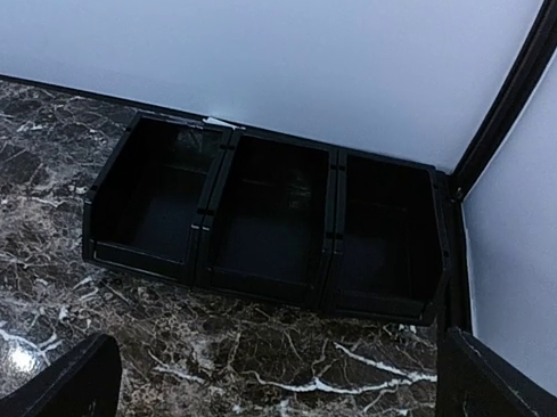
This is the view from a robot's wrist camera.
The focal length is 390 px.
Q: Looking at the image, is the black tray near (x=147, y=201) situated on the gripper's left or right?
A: Left
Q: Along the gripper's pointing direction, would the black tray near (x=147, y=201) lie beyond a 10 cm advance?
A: Yes
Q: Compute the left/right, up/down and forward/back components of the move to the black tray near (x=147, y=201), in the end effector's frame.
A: Left by 15.7 cm, down by 14.8 cm, forward by 32.3 cm
